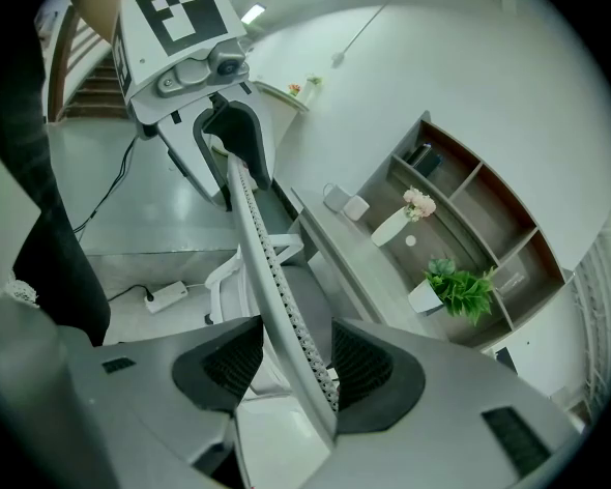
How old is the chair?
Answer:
Can't tell from the photo
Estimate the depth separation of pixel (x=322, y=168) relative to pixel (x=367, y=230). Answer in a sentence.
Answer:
The gap is 12.6 in.
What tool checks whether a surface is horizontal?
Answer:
A spirit level
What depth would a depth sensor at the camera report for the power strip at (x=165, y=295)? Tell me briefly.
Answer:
Approximately 24.2 in.
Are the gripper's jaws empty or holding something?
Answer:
Holding something
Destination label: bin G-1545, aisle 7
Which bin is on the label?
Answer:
G-1545
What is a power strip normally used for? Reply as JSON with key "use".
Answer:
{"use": "powering several devices from one outlet"}
